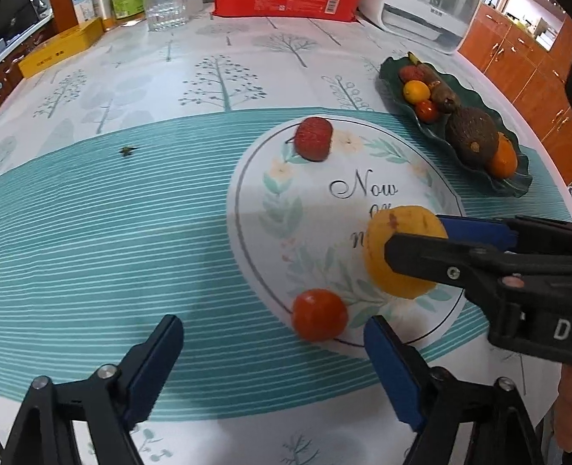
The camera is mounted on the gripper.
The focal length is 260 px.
**Question:** Camera distance of the red lychee-like fruit at pixel 313,138 (mm)? Leave out the unit.
**Answer:** 175

**Question:** In this picture, how far from the camera is the tablecloth at pixel 205,202 (mm)? Leave out the unit.
**Answer:** 167

**Question:** Tell me how far into the scene the spot at pixel 188,49 sits, measured from the camera. Use mm. Leave out the unit.
**Answer:** 271

**Question:** What is the distance between the camera and the small red tomato at pixel 318,314 (mm)? Leave out the unit.
**Answer:** 121

**Question:** What's the range from the camera to the spot at pixel 174,450 (mm)? Leave out the unit.
**Answer:** 96

**Question:** Estimate depth: the orange at pixel 377,257. Use mm. Leave out the unit.
**Answer:** 126

**Question:** Between the small red tomato at pixel 318,314 and the orange at pixel 377,257, what's the distance (mm)? Leave out the unit.
**Answer:** 40

**Question:** If I drew a straight line from the spot at pixel 178,273 to the red lychee-like fruit at pixel 313,138, how long would it be (mm)? Leave out the unit.
**Answer:** 126

